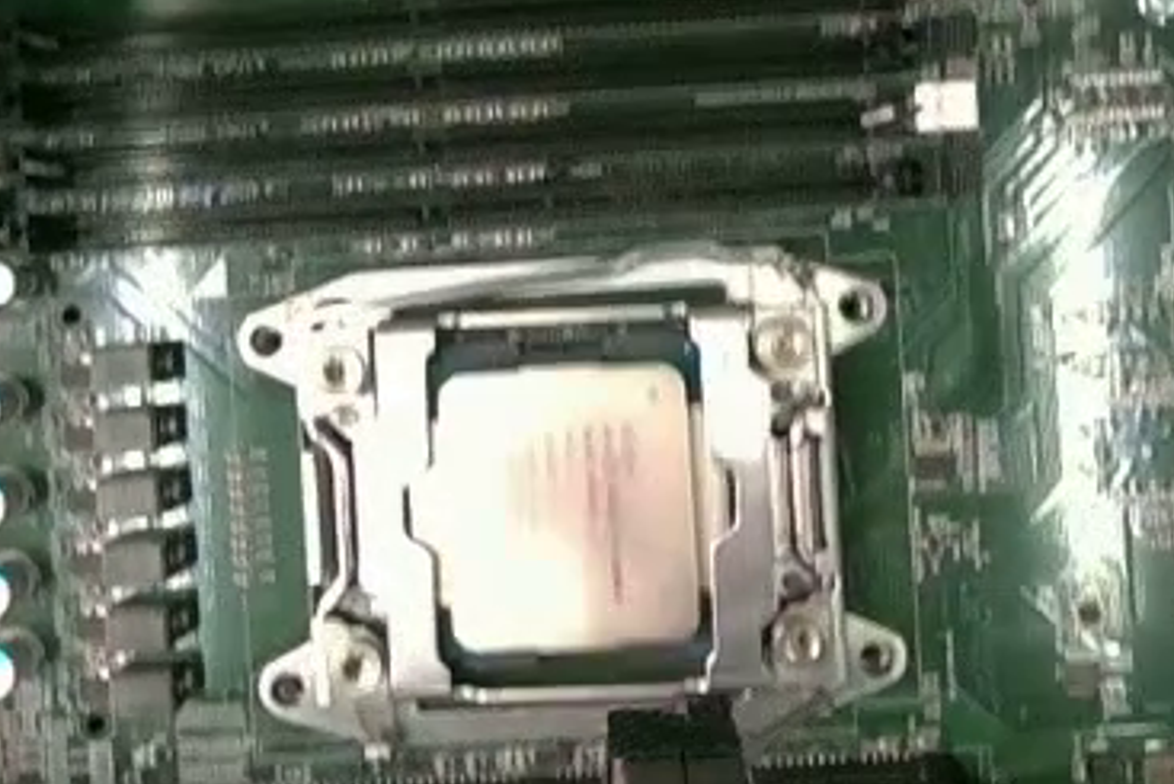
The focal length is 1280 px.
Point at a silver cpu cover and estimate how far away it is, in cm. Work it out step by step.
Location: (567, 484)
Endpoints: (309, 514), (832, 485)
Size in pixels = √((832 - 309)² + (514 - 485)²) = 524 px
Real size ≈ 8.2 cm
Depth = focal length · real size / size in pixels = 1280 · 8.2 / 524 = 20.0 cm
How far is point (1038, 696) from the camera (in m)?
0.201
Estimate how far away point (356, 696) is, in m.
0.197
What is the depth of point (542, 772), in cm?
20.1
